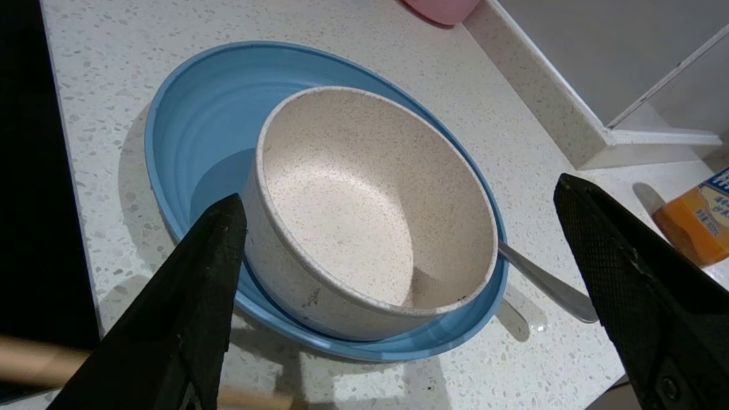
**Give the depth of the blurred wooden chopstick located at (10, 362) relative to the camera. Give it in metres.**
Roughly 0.133 m.

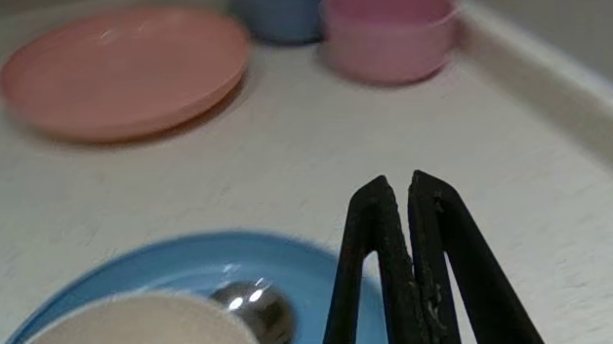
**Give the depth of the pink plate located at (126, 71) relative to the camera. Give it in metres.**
Roughly 0.589 m.

